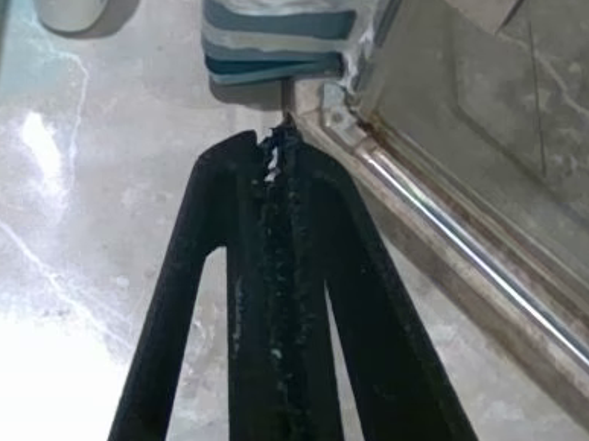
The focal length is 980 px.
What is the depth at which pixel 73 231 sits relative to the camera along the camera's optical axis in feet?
2.33

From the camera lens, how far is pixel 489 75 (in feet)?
1.85

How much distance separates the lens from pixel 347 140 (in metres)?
0.71

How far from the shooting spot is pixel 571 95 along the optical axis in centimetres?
53.2

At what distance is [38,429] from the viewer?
2.164ft

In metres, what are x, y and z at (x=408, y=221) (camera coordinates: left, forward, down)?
(-0.075, 0.713, 0.000)

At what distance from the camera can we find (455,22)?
54.5 centimetres

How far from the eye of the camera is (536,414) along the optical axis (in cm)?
72.2

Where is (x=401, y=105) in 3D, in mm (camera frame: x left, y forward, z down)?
(-64, 653, -76)

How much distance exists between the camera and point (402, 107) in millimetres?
653

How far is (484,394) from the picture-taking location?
71.8 centimetres

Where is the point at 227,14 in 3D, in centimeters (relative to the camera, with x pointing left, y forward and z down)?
(5.0, 64.7, -13.8)
